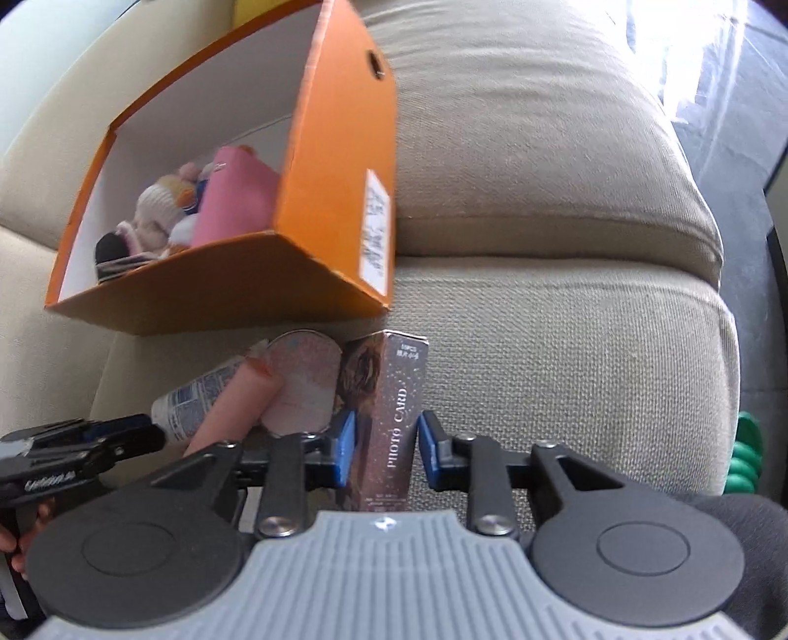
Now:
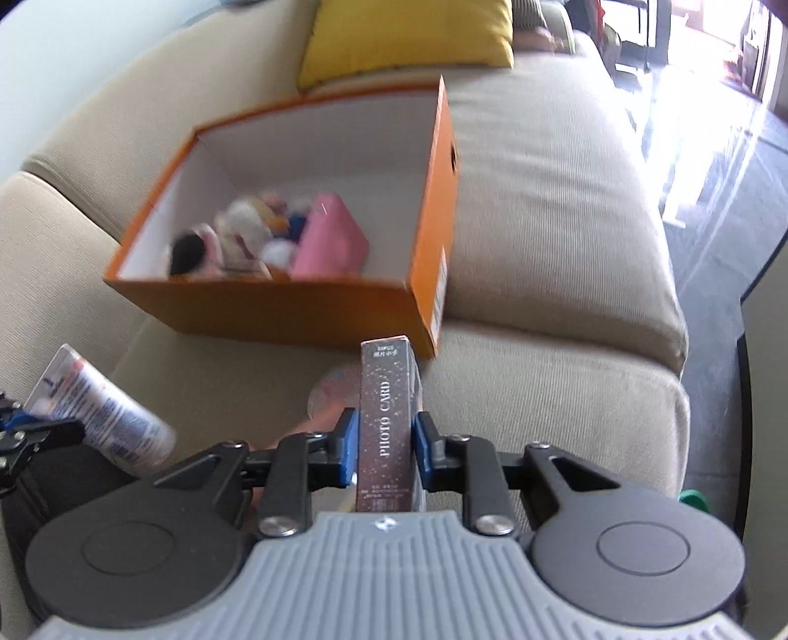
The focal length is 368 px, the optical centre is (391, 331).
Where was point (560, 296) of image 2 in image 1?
[545, 203]
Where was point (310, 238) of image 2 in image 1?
[207, 203]
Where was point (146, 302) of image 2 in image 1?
[90, 316]
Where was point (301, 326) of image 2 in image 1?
[219, 308]
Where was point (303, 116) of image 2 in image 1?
[203, 75]
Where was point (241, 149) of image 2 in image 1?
[159, 131]
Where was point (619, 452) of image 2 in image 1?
[651, 405]
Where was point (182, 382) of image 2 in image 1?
[147, 389]
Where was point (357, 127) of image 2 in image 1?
[263, 67]
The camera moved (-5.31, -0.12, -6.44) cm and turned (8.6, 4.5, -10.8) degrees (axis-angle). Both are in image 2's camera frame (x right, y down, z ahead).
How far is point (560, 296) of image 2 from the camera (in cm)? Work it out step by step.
Same point in image 1: (545, 203)
Lens distortion: too large to triangulate
Depth ~ 29.3 cm
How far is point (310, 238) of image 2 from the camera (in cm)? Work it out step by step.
Same point in image 1: (207, 203)
Lens distortion: too large to triangulate
Depth ~ 26.4 cm
